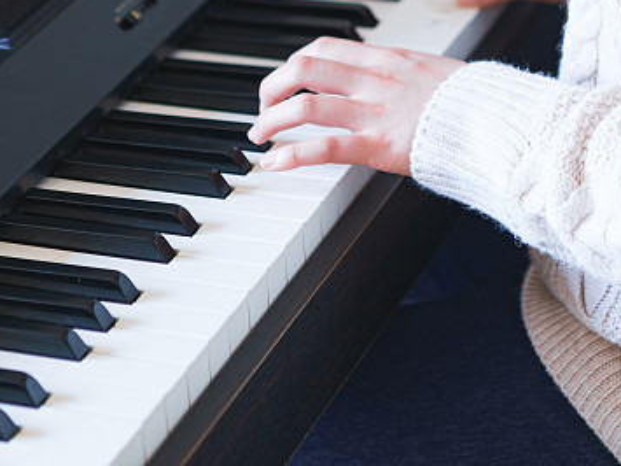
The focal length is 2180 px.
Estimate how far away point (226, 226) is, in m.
1.093
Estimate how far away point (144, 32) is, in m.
1.208
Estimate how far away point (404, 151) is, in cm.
109.1
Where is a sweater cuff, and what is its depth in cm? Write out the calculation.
Position in the image: (481, 134)
Endpoints: (439, 193), (525, 72)
Size in pixels = sqrt((525 - 439)**2 + (193 - 72)**2) = 148 px
True size ~ 7.2 cm
Depth = focal length * true size / size in pixels = 2180 * 7.2 / 148 = 106.1 cm
